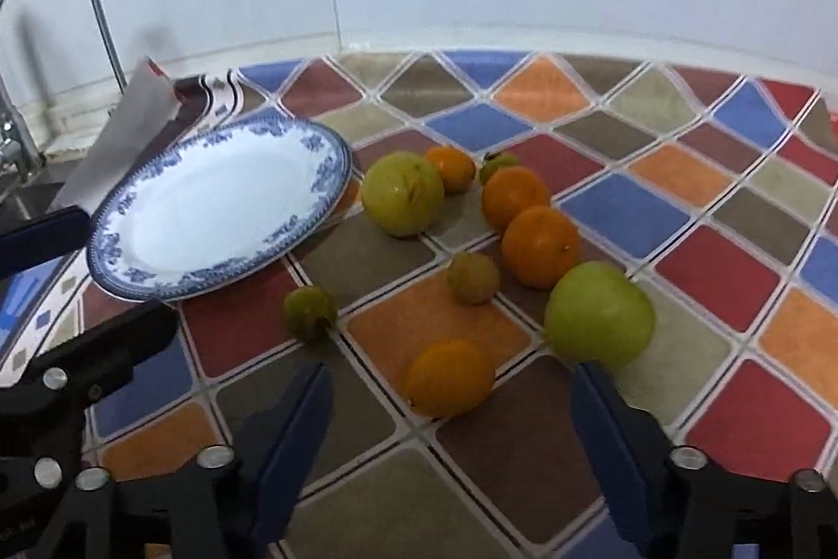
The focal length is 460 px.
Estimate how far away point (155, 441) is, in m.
0.17
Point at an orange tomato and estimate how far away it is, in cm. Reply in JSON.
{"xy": [512, 190], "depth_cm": 25.6}
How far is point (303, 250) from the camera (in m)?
0.27
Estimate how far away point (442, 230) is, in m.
0.28
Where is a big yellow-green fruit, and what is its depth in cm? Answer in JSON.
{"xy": [401, 187], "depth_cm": 24.8}
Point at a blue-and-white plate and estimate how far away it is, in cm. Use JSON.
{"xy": [237, 193], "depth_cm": 31.9}
